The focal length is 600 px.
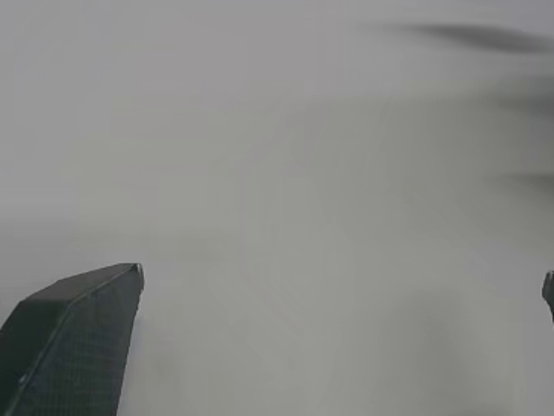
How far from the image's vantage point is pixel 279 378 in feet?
0.34

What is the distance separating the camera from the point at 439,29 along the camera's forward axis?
0.654 ft

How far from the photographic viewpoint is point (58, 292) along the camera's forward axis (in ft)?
0.27

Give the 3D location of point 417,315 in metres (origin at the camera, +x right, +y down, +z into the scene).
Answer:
(0.028, 0.021, 0.115)

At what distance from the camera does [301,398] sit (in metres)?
0.10

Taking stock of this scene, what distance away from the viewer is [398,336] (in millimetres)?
113

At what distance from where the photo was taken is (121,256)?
0.362 ft

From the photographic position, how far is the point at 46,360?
0.07 m

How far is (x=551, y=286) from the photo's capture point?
0.10m

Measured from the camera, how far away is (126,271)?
0.09m
